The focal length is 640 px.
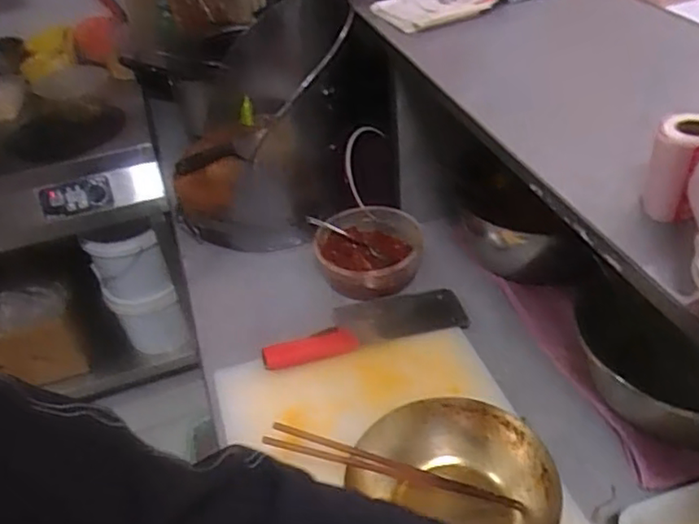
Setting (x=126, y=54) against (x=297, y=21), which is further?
(x=126, y=54)

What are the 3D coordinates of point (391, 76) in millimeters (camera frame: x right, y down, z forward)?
(63, -276, 951)

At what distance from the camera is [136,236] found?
1.35 meters

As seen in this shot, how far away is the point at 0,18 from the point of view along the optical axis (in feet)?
4.52

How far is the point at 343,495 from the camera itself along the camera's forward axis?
44.2 cm

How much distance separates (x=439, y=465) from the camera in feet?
2.42

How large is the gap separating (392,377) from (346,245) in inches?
9.30

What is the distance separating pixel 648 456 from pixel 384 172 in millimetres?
577

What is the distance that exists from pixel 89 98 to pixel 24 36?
214 millimetres

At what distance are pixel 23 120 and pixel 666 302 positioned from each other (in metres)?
1.27

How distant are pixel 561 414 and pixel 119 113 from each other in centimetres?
104.5

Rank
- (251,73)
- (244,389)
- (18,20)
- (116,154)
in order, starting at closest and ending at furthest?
(244,389), (251,73), (116,154), (18,20)

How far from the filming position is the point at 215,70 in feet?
3.69

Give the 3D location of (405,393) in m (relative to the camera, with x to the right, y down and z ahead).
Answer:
(0.071, 0.167, 0.814)

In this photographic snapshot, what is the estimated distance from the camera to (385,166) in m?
1.07

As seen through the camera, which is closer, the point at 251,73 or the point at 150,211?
the point at 251,73

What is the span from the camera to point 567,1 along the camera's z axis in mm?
955

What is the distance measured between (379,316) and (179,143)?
59.8 cm

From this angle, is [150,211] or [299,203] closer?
[299,203]

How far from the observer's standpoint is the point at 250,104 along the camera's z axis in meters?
1.14

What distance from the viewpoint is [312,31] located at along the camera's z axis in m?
1.04

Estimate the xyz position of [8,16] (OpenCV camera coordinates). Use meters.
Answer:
(-0.731, -0.526, 1.372)

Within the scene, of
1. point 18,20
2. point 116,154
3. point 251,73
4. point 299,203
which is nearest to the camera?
point 299,203
